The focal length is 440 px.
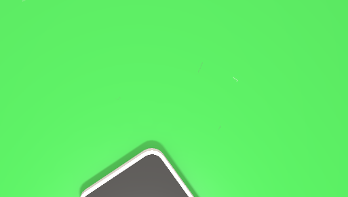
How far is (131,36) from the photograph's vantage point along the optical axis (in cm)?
28.6

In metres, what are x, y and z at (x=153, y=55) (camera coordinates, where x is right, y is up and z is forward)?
(-0.013, 0.028, 0.290)

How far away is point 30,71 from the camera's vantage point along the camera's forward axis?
0.936 ft

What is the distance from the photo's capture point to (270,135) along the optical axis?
1.011 ft

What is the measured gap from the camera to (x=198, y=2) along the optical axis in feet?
0.93

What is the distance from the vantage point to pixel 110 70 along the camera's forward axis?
0.949ft

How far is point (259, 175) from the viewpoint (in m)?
0.31

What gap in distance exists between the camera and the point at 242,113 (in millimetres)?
303

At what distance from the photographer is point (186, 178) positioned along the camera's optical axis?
1.017ft

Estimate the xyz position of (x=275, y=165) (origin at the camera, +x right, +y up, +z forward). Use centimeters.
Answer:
(7.2, -4.8, 31.3)

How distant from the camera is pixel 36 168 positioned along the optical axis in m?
0.30
